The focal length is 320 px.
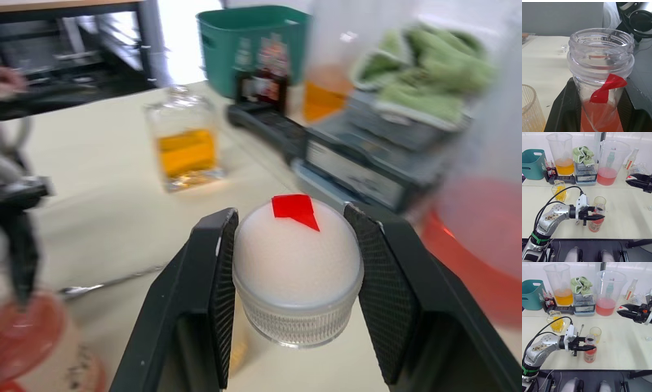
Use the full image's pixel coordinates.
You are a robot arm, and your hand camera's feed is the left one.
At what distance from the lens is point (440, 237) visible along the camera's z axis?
0.325m

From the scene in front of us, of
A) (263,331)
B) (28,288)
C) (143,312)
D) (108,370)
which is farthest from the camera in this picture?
(108,370)

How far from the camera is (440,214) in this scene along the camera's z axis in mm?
325

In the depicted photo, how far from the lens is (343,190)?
0.427 meters

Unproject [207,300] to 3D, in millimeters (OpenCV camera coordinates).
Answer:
(-10, 20, 60)

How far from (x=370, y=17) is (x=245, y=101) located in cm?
26.4

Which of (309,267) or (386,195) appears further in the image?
(386,195)

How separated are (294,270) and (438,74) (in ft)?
1.247

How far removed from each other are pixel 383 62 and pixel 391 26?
0.405 ft

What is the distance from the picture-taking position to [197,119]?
1.368 ft

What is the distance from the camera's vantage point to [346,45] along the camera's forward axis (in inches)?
19.88

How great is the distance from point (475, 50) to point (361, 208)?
1.403ft

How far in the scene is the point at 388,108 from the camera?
0.372 meters

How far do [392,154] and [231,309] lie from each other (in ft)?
1.186

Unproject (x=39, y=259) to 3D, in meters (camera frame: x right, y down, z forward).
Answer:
(-0.140, 0.042, 0.202)

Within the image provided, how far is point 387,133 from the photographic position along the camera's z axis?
1.329ft

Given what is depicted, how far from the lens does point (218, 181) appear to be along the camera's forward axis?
0.493m

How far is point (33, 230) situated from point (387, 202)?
354 mm

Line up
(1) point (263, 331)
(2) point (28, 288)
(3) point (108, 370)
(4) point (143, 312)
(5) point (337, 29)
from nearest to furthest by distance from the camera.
(4) point (143, 312) → (1) point (263, 331) → (2) point (28, 288) → (3) point (108, 370) → (5) point (337, 29)

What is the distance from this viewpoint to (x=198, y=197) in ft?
1.513

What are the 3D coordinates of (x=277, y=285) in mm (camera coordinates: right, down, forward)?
(5, 22, 78)

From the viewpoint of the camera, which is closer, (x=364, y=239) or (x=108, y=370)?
(x=364, y=239)

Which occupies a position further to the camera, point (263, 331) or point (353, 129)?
point (353, 129)
